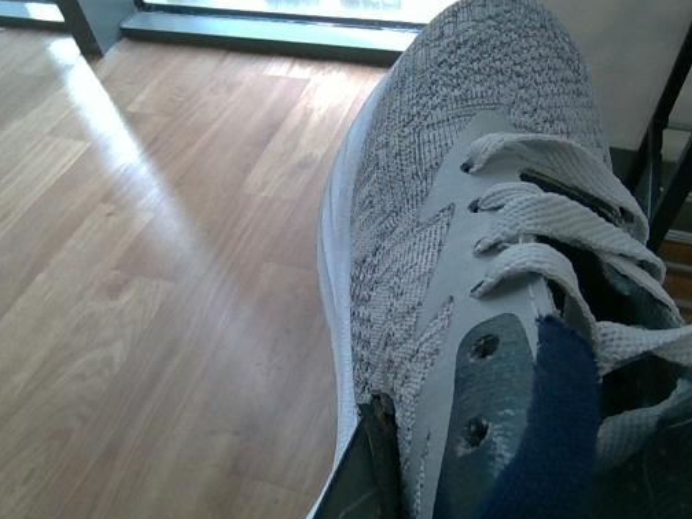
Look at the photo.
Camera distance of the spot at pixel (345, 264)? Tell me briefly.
Along the camera's viewing axis, the spot at pixel (345, 264) is 132 millimeters out.
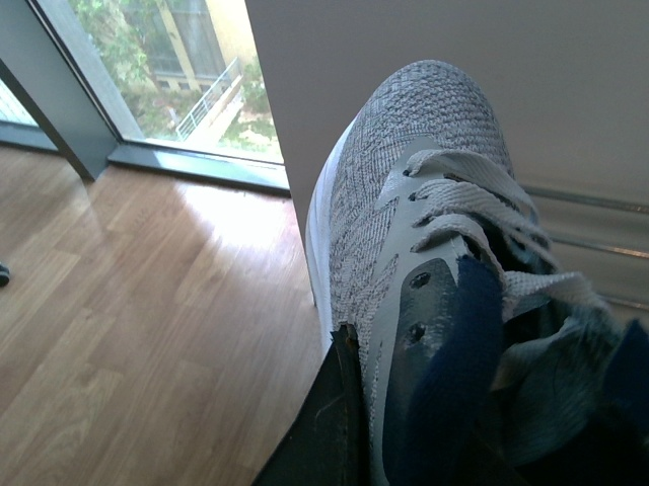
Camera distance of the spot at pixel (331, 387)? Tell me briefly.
Along the camera's viewing axis, the spot at pixel (331, 387) is 74 millimeters out.
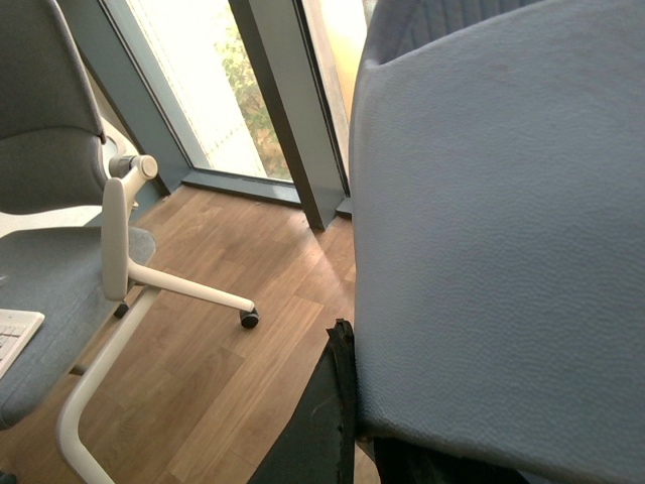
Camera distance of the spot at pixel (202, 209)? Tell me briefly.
Along the camera's viewing axis, the spot at pixel (202, 209) is 1526 millimeters out.
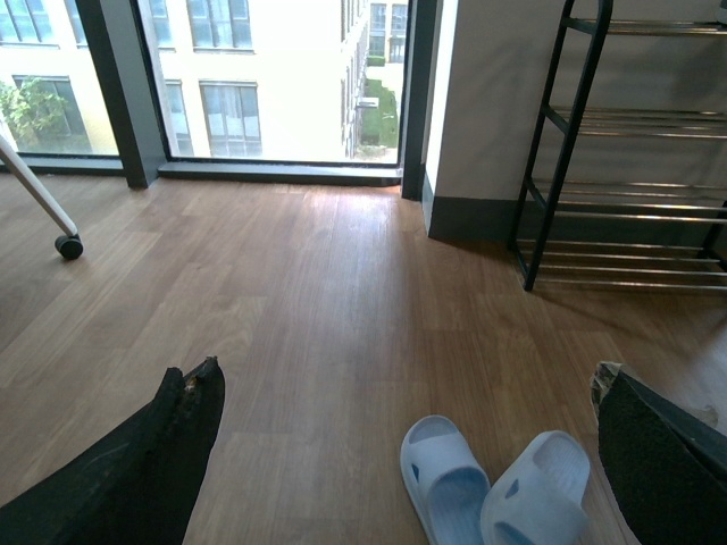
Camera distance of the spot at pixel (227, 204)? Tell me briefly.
Along the camera's viewing axis, the spot at pixel (227, 204) is 1365 millimeters out.
